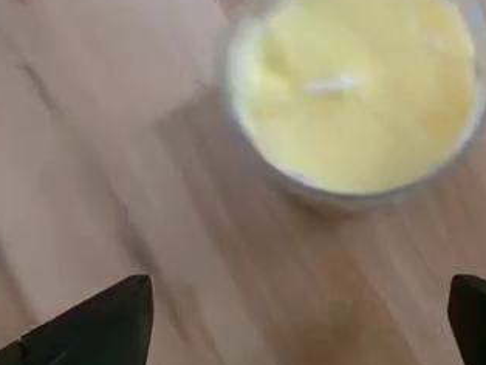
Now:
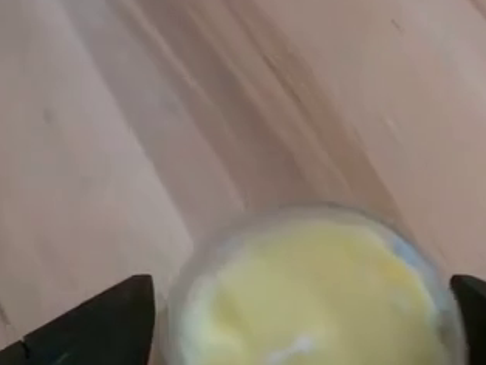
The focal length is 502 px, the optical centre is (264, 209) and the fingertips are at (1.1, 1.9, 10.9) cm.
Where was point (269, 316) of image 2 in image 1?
[312, 58]
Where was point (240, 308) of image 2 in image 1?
[285, 50]
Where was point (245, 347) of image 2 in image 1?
[289, 85]
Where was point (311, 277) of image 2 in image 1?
[354, 23]
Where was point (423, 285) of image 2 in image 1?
[464, 25]
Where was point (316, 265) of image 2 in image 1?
[359, 11]
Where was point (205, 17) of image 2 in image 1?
out of view
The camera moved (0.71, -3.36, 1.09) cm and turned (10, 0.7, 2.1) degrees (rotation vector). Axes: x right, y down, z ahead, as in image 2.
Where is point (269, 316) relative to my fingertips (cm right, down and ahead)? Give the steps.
In image 1: (312, 58)
Lens distortion: small
Corrected for the turn = (312, 58) rotated by (-10, -0.7, -2.1) degrees = (300, 148)
Parallax in y = 148 - 316 = -168 px
Pixels from centre = 148 - 209 = -61 px
Depth = (focal length · move down - pixels from centre · move ahead) / parallax = (502 · (-3.36) - (-61) · 1.09) / (-168) = (-1686.72 - (-66.49)) / (-168) = -1620.23 / (-168) = 9.6 cm
Right of the camera = (x - centre x) · depth / focal length = (269 - 264) · 9.6 / 502 = 0.1 cm
Down from the camera = (y - centre y) · depth / focal length = (316 - 209) · 9.6 / 502 = 2.0 cm
From the fingertips = (right, down, depth) - fingertips = (0.1, 2.0, 9.6) - (1.1, 1.9, 10.9) = (-1.0, 0.1, -1.3) cm
Between the fingers? yes
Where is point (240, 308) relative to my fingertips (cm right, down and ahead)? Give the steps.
In image 1: (285, 50)
Lens distortion: small
Corrected for the turn = (285, 50) rotated by (-10, -0.7, -2.1) degrees = (274, 142)
Parallax in y = 142 - 308 = -166 px
Pixels from centre = 142 - 209 = -67 px
Depth = (focal length · move down - pixels from centre · move ahead) / parallax = (502 · (-3.36) - (-67) · 1.09) / (-166) = (-1686.72 - (-73.03)) / (-166) = -1613.69 / (-166) = 9.7 cm
Right of the camera = (x - centre x) · depth / focal length = (240 - 264) · 9.7 / 502 = -0.5 cm
Down from the camera = (y - centre y) · depth / focal length = (308 - 209) · 9.7 / 502 = 1.9 cm
From the fingertips = (right, down, depth) - fingertips = (-0.5, 1.9, 9.7) - (1.1, 1.9, 10.9) = (-1.6, 0.0, -1.2) cm
Between the fingers? yes
